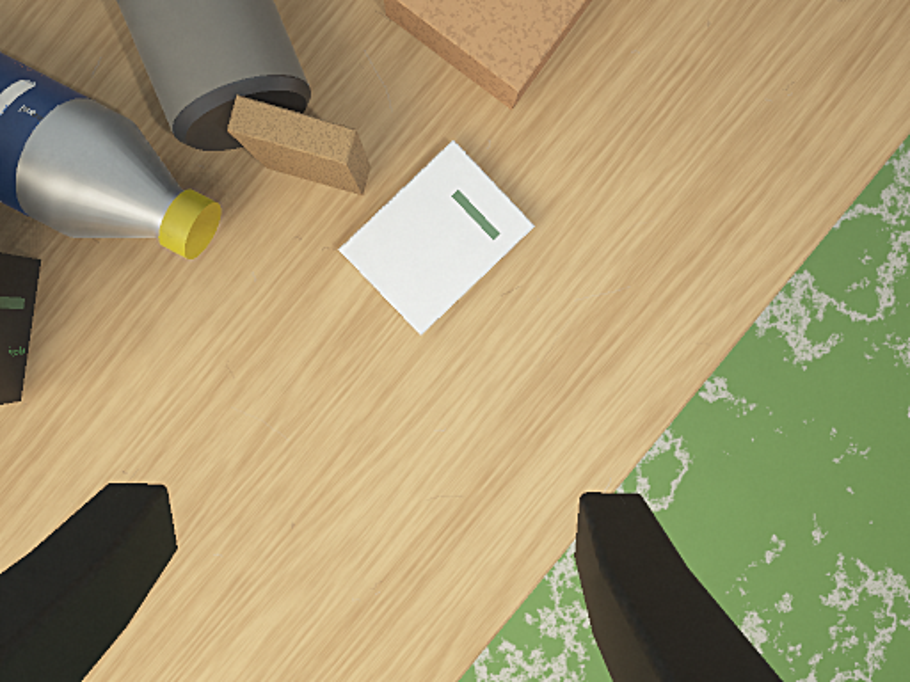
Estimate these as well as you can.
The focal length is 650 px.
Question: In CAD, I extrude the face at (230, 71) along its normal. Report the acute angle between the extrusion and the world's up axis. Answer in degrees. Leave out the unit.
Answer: 10

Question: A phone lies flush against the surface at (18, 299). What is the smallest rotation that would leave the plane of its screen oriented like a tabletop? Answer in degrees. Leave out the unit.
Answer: 90

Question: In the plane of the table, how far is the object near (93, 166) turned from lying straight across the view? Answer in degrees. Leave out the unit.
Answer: 27

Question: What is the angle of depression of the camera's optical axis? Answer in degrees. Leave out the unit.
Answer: 88

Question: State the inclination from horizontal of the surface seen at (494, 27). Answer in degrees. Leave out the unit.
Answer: 0

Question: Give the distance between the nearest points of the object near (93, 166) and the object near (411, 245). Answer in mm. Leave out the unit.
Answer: 58

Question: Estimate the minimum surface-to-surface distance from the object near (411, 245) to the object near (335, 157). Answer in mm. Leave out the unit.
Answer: 13

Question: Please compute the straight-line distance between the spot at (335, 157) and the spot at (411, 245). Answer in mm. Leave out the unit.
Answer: 69

